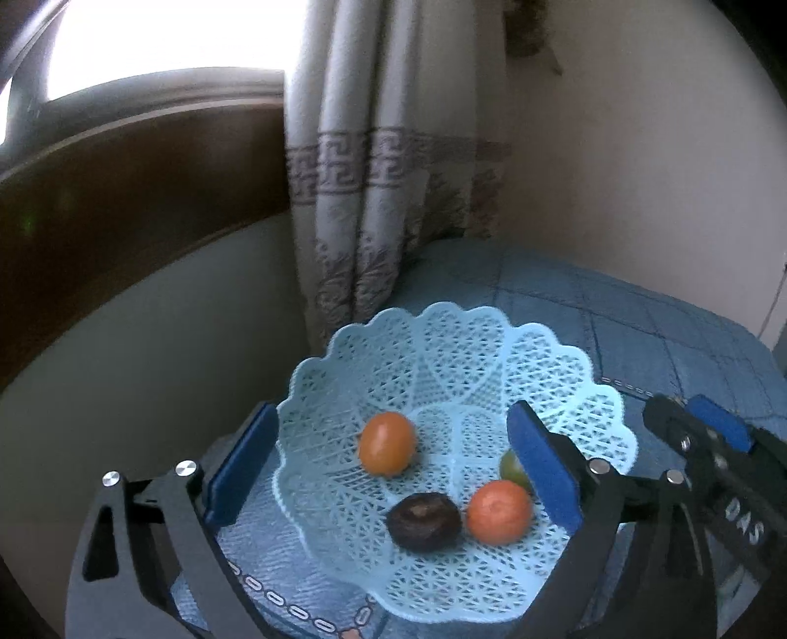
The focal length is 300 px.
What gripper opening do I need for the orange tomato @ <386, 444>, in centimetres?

Approximately 3.5 cm.

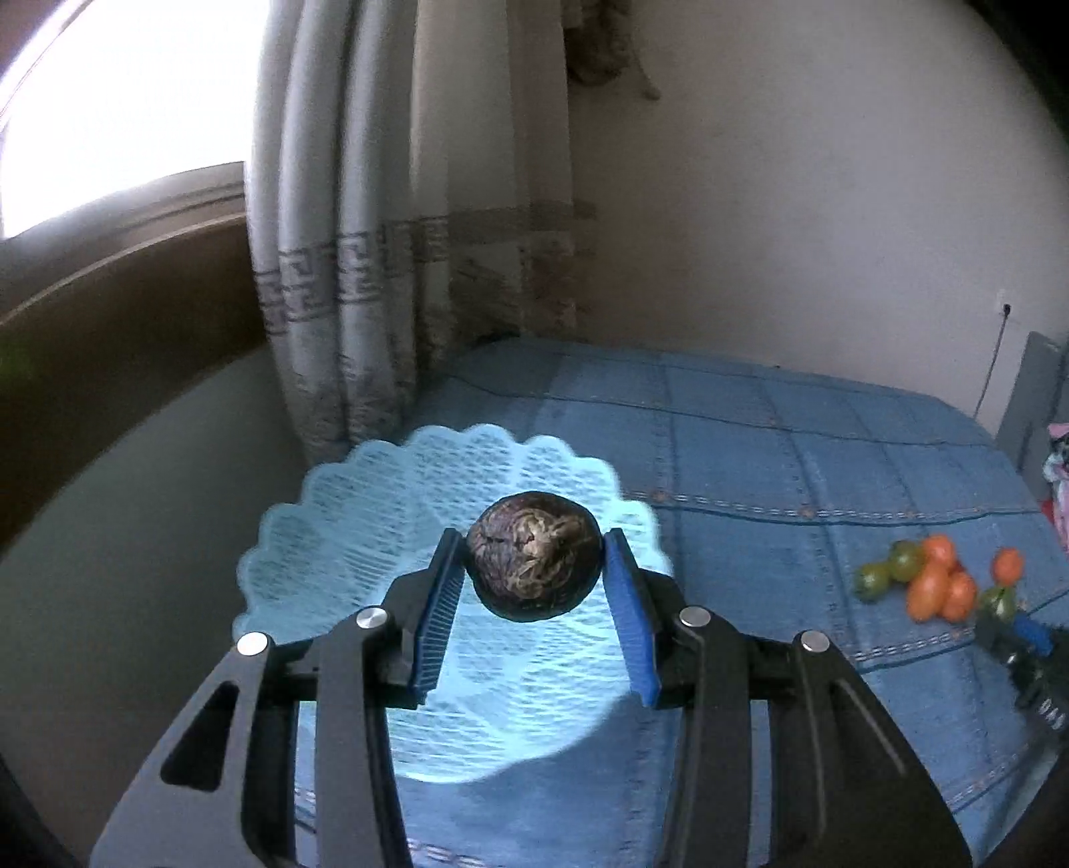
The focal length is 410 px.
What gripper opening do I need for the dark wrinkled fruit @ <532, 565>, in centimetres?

Approximately 3.8 cm.

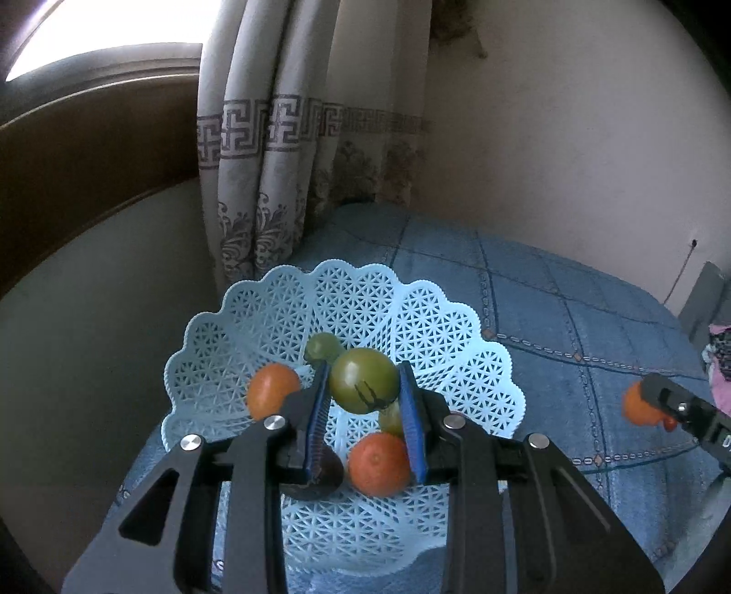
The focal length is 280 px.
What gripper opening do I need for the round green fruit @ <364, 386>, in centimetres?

Approximately 2.9 cm.

